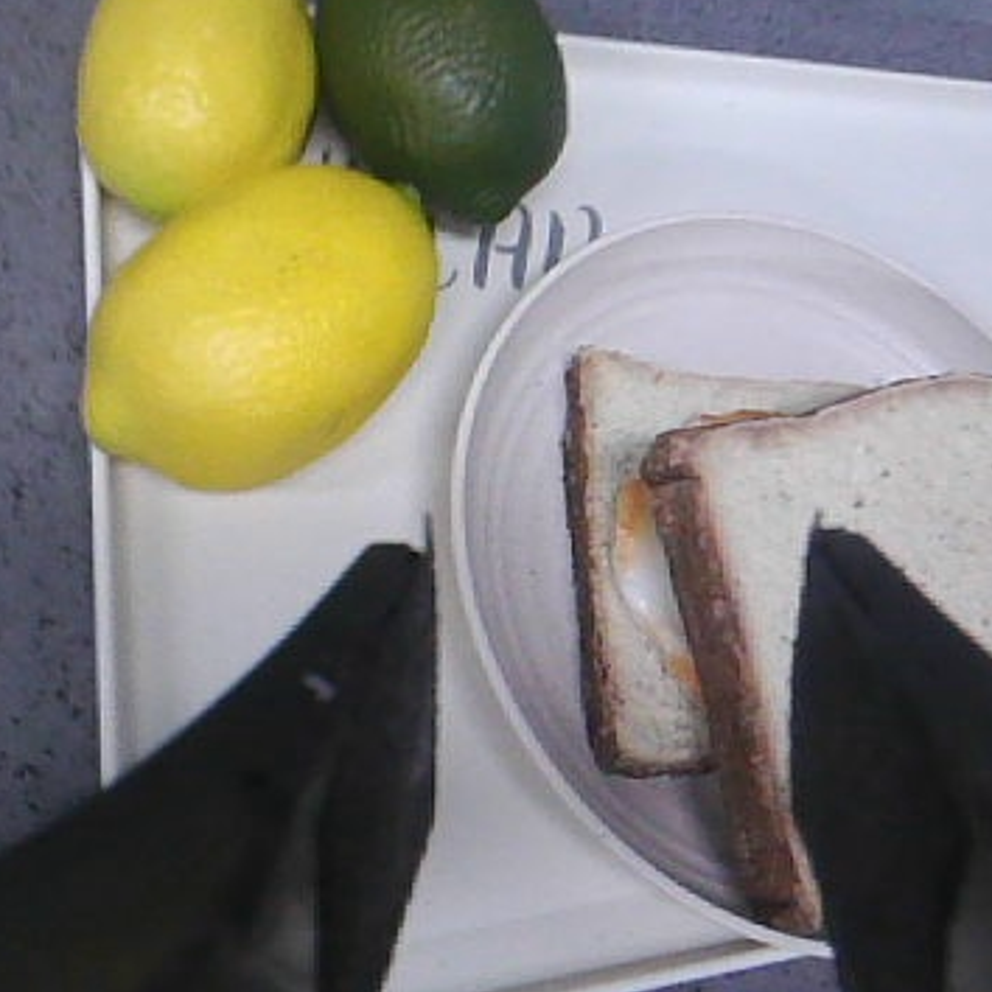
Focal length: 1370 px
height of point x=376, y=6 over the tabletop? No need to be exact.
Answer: approximately 6 cm
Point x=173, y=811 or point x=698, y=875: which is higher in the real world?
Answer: point x=173, y=811
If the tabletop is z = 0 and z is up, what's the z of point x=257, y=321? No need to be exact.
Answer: approximately 6 cm
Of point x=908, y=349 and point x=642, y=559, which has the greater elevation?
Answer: point x=642, y=559
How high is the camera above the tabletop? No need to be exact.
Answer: approximately 32 cm
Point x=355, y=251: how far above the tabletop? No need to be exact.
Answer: approximately 6 cm
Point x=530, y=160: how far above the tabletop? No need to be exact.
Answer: approximately 4 cm
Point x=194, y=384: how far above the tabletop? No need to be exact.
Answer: approximately 5 cm
